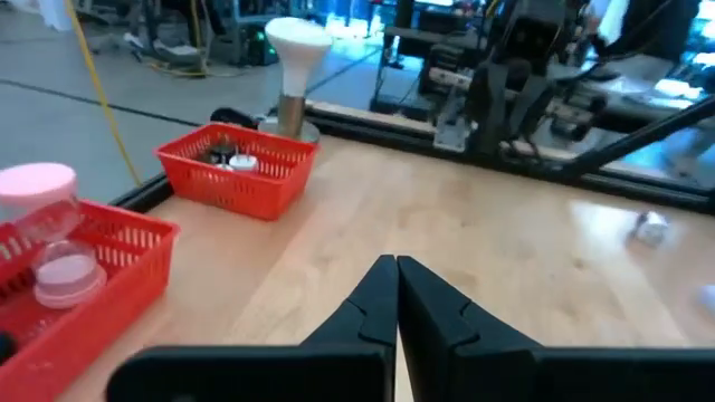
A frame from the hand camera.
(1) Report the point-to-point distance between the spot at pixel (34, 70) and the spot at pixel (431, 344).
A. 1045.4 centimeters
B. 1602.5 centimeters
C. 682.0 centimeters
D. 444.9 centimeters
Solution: D
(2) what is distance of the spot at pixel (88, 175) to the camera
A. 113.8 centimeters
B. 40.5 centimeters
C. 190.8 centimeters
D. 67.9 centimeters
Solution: C
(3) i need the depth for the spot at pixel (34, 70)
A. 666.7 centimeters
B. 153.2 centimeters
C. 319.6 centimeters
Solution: C
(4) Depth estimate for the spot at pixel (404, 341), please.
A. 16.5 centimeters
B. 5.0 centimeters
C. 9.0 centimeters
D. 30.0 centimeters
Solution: C
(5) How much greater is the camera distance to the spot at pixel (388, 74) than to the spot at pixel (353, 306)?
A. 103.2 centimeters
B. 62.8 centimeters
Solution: A
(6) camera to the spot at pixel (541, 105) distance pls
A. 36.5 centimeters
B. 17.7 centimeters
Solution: A
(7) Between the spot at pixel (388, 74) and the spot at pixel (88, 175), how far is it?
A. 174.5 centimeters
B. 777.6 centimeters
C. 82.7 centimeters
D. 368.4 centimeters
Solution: A
